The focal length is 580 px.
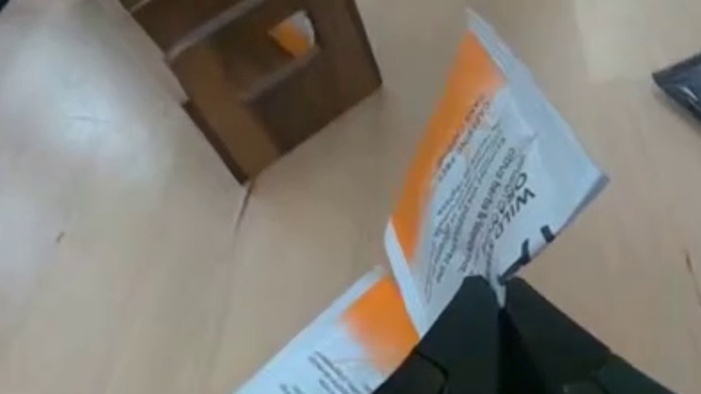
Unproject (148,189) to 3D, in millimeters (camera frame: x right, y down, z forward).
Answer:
(-89, -3, 275)

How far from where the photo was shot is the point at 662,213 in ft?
0.61

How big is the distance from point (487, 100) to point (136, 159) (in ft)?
0.70

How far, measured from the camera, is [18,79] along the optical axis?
14.64 inches

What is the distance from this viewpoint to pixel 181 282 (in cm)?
23.4

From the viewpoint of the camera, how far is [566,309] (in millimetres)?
176

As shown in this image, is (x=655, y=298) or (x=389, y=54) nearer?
(x=655, y=298)

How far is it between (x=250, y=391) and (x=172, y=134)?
0.15 metres

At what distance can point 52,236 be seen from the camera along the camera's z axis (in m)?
0.28

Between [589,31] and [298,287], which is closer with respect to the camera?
[298,287]

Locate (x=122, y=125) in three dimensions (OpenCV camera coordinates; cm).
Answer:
(-11.3, -3.6, 31.2)

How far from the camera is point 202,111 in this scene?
0.23m

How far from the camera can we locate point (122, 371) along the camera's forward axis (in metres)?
0.22

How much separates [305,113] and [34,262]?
133 mm

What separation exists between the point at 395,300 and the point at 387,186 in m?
0.06

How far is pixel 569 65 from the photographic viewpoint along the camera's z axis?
240mm

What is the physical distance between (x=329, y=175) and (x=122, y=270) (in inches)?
3.62

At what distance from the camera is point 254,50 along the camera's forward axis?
0.744ft

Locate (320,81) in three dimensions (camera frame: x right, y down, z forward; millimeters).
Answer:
(-12, -49, 250)

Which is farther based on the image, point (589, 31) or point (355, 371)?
point (589, 31)

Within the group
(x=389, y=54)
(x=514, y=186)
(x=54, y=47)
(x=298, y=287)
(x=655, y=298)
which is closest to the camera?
(x=514, y=186)

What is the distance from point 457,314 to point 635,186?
0.457 feet

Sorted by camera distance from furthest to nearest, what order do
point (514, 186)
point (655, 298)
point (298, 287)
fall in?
point (298, 287) > point (655, 298) > point (514, 186)
